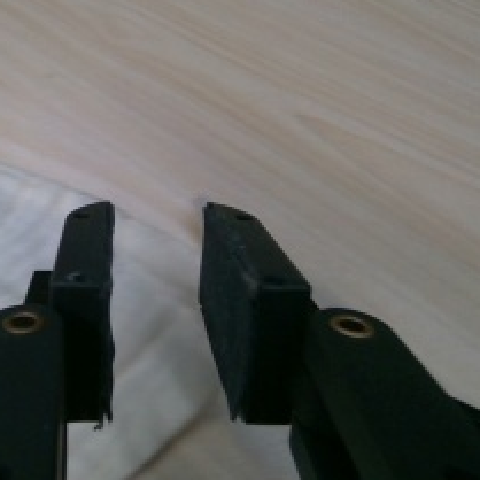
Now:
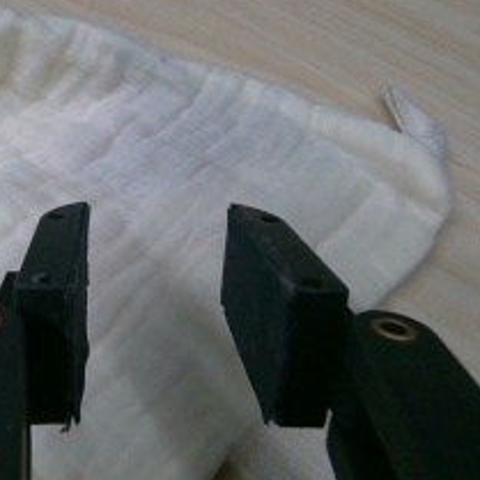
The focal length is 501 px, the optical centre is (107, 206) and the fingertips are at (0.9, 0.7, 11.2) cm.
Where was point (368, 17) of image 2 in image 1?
[192, 101]
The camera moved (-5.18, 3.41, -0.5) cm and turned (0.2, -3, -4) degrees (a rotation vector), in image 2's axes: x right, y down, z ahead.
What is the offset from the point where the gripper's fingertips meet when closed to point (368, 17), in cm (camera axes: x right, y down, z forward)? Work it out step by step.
In image 1: (192, 101)
Lens distortion: small
With the camera's turn undone = (192, 101) rotated by (-0.2, 3, 4) degrees = (226, 109)
Shift in x = 226 − 368 = -142 px
Pixels from centre = 226 − 107 = 119 px
Depth = (focal length × move right − pixels from centre × move ahead) ÷ shift = (501 × (-5.18) − 119 × (-0.5)) ÷ (-142) = (-2595.18 − (-59.5)) ÷ (-142) = -2535.68 ÷ (-142) = 17.9 cm
Right of the camera = (x − centre x) × depth ÷ focal length = (368 − 107) × 17.9 ÷ 501 = 9.3 cm
Down from the camera = (y − centre y) × depth ÷ focal length = (17 − 206) × 17.9 ÷ 501 = -6.8 cm
Offset = (right, down, depth) − fingertips = (9.3, -6.8, 17.9) − (0.9, 0.7, 11.2) = (8.4, -7.5, 6.7) cm
Between the fingers? no
